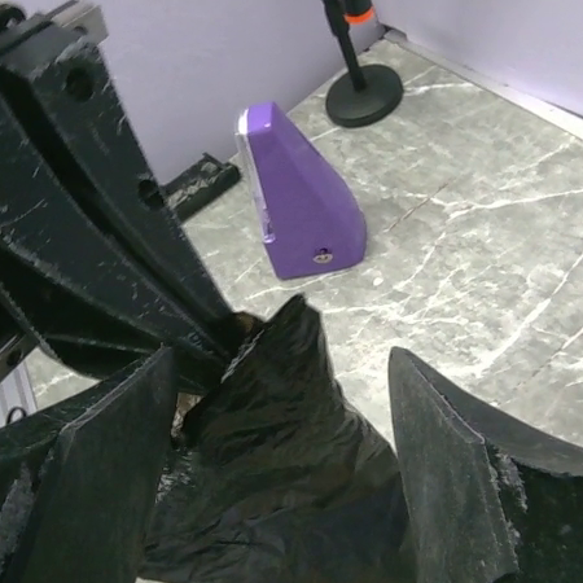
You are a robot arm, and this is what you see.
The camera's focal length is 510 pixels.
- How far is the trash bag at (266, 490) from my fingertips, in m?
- ~0.045 m
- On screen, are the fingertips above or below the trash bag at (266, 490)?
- above
